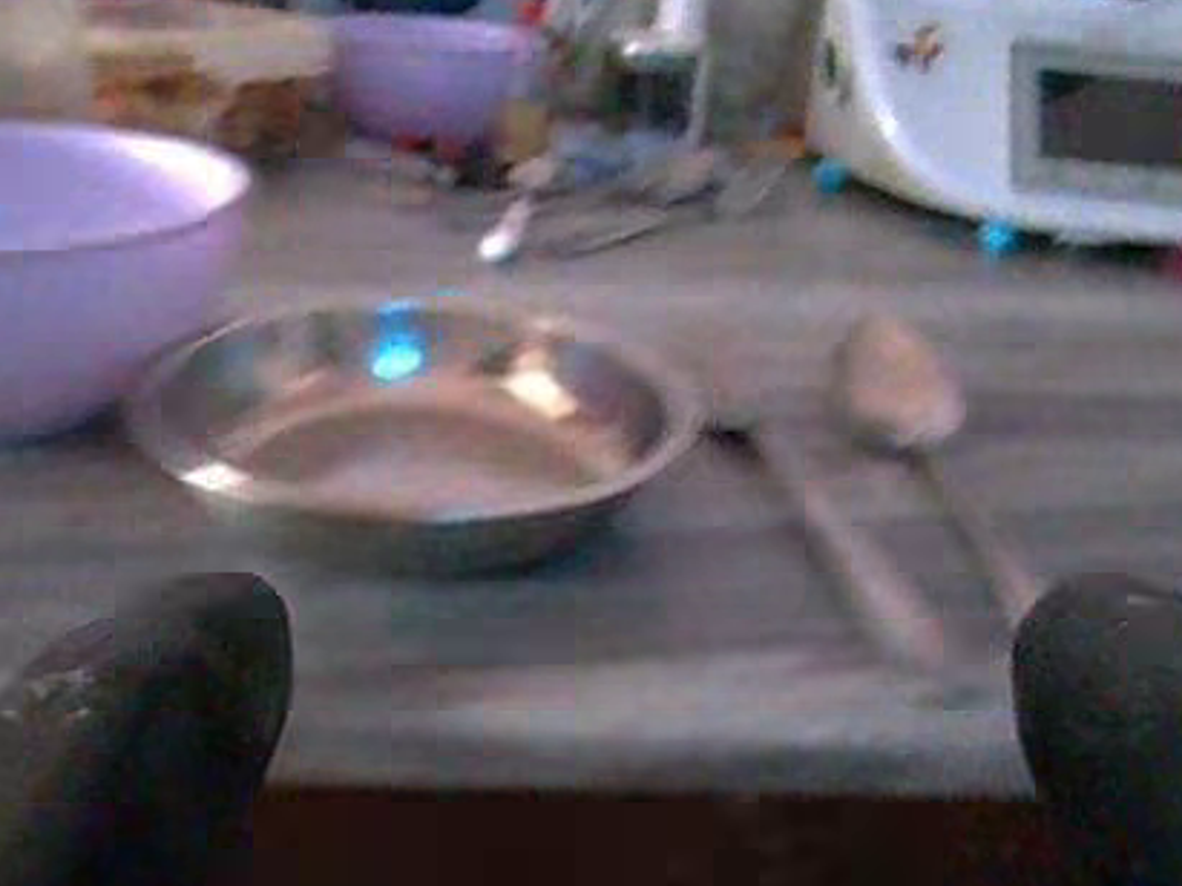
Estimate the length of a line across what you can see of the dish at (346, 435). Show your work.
True size ≈ 14.0 cm
Edges: (130, 435), (694, 435)
Apparent size = 694 - 130 = 564 px
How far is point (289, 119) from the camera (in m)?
0.600
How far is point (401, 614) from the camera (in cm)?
27.6
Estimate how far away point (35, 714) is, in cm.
7.0
